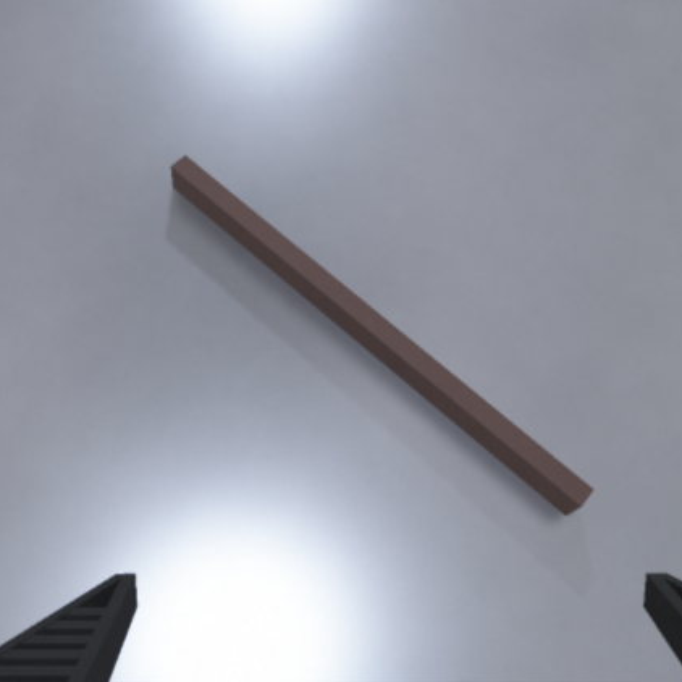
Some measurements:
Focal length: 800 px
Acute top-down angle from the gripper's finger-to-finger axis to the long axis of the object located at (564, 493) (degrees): 42
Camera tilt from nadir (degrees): 26
